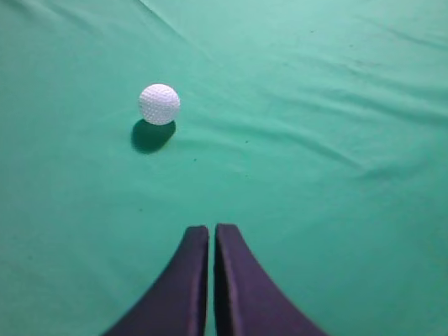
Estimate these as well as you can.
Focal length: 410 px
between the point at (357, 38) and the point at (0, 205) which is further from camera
point at (357, 38)

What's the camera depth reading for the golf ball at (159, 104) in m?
0.376

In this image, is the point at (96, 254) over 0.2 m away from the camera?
yes

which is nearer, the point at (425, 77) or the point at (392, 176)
point at (392, 176)

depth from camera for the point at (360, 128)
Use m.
0.404

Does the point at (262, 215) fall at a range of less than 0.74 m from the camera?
yes

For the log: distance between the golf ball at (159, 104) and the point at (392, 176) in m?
0.214

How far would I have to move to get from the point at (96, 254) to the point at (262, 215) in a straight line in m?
0.133

